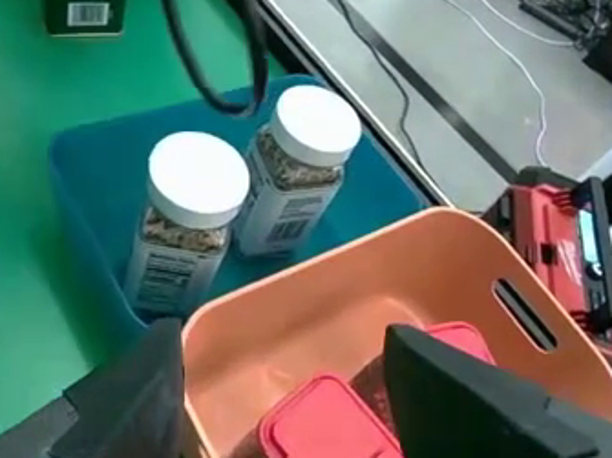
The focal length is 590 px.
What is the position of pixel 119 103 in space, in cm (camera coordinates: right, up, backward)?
(-13.3, 9.0, -41.2)

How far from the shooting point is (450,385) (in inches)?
3.17

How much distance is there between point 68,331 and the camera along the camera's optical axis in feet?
1.006

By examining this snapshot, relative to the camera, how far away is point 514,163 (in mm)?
2013

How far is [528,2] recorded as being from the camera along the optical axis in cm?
267.4

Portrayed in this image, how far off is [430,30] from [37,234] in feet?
7.248

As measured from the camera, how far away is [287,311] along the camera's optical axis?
0.309 meters

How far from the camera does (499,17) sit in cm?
255.7

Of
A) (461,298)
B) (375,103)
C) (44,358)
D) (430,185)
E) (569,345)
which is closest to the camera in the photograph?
(44,358)

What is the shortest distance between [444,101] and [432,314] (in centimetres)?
180.9

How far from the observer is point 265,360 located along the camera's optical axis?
13.08 inches

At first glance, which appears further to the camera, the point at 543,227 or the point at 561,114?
the point at 561,114

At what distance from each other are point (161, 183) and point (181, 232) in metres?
0.025

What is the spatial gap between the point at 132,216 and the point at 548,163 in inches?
76.90

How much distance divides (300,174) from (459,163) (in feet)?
5.537

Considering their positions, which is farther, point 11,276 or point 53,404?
point 11,276

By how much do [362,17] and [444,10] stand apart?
1.392 feet

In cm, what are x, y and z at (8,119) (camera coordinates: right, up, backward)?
(-19.6, 7.2, -37.0)

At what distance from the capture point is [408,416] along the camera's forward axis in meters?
0.094

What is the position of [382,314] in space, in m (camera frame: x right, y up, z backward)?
(0.047, -0.054, -0.379)

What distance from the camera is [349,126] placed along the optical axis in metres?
0.305

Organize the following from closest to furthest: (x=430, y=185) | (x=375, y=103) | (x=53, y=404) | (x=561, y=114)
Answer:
(x=53, y=404)
(x=430, y=185)
(x=375, y=103)
(x=561, y=114)

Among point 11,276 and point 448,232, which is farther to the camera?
point 448,232
